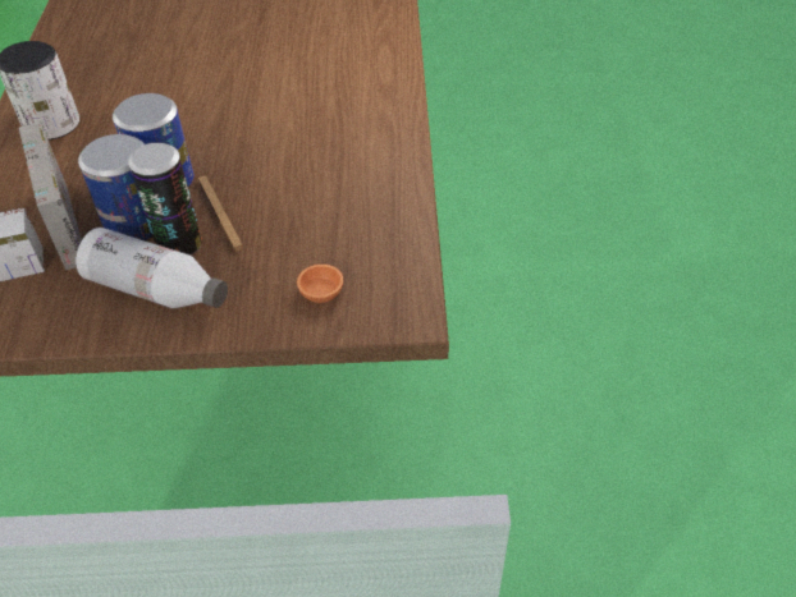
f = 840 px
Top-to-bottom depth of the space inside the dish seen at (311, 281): 0.6 in
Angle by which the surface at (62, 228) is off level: 90°
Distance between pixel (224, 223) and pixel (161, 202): 4.4 in
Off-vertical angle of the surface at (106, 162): 90°
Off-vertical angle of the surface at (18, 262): 0°
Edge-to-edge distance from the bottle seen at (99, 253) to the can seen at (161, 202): 0.6 in
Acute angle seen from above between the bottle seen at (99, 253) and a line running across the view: 24°
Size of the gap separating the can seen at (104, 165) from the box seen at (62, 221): 1.1 in
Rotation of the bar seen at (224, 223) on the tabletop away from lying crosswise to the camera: 64°
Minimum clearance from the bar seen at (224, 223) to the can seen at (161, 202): 1.1 in
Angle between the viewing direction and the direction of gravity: 42°
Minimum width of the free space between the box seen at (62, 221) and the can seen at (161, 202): 3.1 in
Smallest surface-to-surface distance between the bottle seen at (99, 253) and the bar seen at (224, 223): 2.4 in
